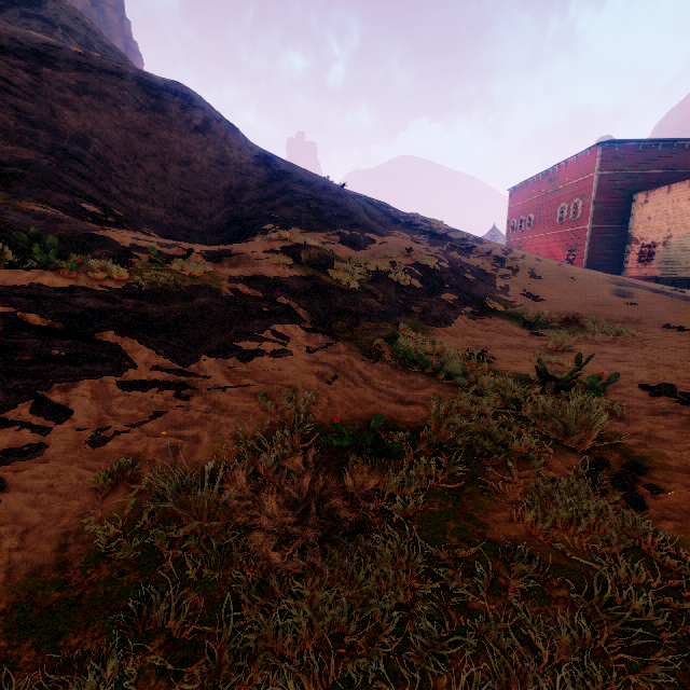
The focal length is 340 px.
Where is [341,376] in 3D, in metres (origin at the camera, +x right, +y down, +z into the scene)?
(-0.05, 0.45, 4.89)

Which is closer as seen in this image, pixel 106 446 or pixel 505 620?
pixel 505 620

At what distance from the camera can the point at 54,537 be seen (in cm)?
219

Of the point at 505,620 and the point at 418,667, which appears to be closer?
the point at 418,667

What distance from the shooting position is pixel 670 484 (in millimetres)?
2861

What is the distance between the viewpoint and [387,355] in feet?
20.0

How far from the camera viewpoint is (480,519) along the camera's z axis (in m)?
2.50

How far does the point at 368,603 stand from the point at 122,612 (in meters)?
1.30

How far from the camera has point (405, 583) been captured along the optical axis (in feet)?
6.64

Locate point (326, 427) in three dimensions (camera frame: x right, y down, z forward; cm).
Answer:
(-20, 88, 369)

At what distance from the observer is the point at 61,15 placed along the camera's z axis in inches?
870

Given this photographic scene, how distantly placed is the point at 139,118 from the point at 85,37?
60.0 ft

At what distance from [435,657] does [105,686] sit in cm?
148

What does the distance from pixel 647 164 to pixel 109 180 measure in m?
36.2

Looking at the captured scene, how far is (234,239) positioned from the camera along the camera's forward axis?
41.2ft

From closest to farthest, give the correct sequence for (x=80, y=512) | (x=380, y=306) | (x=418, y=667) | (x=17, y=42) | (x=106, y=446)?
(x=418, y=667) → (x=80, y=512) → (x=106, y=446) → (x=380, y=306) → (x=17, y=42)

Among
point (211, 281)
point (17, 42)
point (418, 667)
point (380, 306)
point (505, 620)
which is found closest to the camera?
point (418, 667)

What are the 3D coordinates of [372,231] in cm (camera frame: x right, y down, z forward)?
(125, -516, 1564)

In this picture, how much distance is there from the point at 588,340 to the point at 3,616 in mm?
10330

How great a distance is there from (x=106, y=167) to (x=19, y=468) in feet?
36.5

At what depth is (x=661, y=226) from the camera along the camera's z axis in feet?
78.5

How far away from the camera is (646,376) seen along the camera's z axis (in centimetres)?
564

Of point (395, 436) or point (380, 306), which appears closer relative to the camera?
point (395, 436)
